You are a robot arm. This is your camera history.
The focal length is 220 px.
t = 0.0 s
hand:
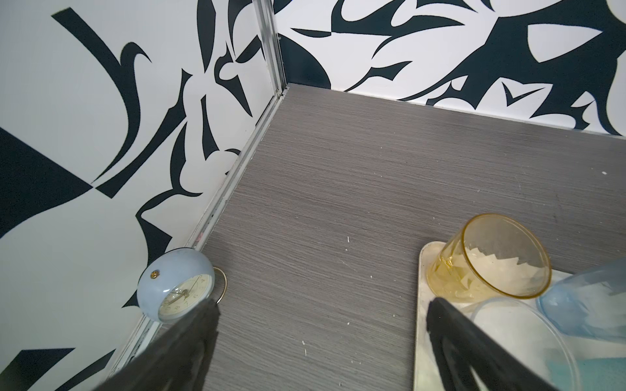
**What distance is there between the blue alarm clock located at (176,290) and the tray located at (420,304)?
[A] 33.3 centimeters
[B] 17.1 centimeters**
[A]

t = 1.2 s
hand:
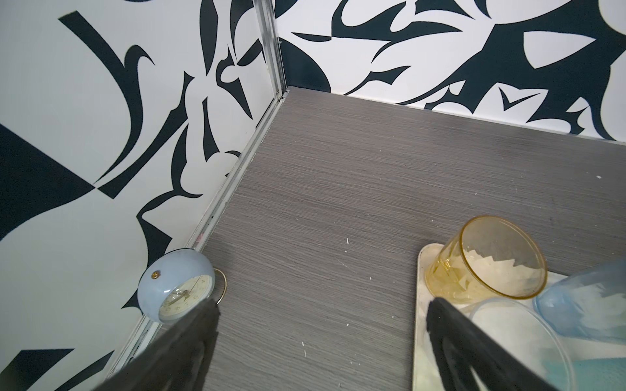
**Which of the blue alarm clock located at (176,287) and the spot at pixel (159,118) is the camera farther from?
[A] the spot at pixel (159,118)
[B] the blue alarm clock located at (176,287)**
[A]

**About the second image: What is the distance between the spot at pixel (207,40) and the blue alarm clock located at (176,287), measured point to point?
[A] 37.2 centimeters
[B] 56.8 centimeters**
[A]

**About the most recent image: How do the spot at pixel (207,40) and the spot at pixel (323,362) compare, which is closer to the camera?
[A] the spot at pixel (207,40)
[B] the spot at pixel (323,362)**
[B]

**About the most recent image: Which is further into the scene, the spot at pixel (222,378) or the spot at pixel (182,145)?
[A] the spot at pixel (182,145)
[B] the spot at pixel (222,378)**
[A]

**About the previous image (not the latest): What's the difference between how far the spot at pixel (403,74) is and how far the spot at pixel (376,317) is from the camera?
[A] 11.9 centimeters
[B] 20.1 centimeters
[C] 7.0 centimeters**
[B]

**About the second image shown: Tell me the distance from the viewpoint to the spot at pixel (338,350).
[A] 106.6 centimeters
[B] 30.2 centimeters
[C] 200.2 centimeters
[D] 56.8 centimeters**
[B]

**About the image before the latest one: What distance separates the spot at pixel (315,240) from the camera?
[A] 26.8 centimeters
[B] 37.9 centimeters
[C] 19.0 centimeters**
[B]

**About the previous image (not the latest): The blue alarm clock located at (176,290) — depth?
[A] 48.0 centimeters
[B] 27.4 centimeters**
[B]

